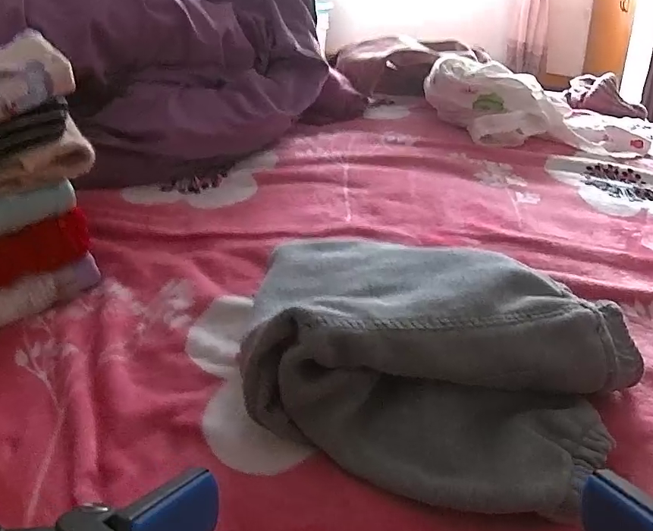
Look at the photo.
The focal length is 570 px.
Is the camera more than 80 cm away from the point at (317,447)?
no
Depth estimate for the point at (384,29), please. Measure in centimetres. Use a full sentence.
Seen from the camera, the point at (384,29) lies at a depth of 331.3 cm.
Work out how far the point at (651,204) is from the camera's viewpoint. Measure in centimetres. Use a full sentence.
The camera sees the point at (651,204) at a depth of 68.0 cm.
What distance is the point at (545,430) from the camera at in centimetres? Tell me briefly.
The point at (545,430) sits 33.2 cm from the camera.
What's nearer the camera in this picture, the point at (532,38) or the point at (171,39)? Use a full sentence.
Between the point at (171,39) and the point at (532,38), the nearer to the camera turns out to be the point at (171,39).
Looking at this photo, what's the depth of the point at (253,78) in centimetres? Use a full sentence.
The point at (253,78) appears at a camera distance of 76.0 cm.
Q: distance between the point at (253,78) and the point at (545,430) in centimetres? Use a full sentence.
The estimated distance from the point at (545,430) to the point at (253,78) is 61.7 cm.
